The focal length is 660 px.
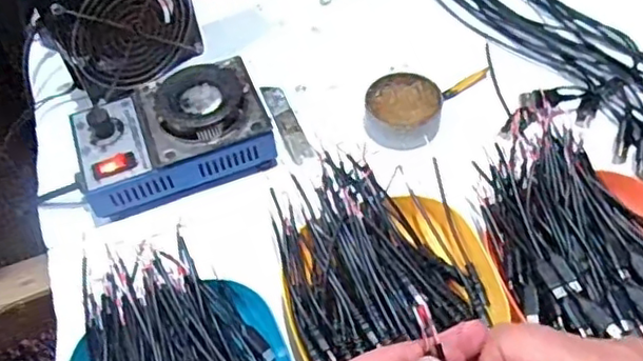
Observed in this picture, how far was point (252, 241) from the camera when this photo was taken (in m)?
0.460

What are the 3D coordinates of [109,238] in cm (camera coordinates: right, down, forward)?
(-14.5, 3.9, 44.7)

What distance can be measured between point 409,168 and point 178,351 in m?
0.205

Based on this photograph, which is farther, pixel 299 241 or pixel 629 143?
pixel 629 143

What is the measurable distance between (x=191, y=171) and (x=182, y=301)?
120 mm

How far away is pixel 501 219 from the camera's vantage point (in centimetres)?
44.8

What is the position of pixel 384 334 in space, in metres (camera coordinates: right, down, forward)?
(0.040, 0.097, 0.415)

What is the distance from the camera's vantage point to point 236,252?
454mm

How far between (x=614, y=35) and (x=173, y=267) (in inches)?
16.88

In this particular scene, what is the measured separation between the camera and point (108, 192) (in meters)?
0.496

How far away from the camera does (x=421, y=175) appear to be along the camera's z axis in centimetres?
47.8

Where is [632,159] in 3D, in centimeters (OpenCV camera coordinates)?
(24.2, -1.6, 51.1)

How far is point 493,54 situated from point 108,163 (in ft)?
1.140

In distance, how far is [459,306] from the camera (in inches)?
17.07

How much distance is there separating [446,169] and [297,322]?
0.501 ft

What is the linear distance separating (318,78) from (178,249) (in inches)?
8.79

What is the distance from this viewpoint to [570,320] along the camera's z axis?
1.321ft

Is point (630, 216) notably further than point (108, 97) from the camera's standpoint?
No

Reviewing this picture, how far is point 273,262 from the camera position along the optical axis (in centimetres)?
45.2

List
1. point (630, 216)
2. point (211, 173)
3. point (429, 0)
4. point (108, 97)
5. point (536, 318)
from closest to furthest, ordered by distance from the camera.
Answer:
point (536, 318) → point (630, 216) → point (211, 173) → point (108, 97) → point (429, 0)

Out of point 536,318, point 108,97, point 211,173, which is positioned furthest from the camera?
point 108,97

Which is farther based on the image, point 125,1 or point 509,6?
point 509,6

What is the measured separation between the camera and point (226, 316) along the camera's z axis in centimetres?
43.5
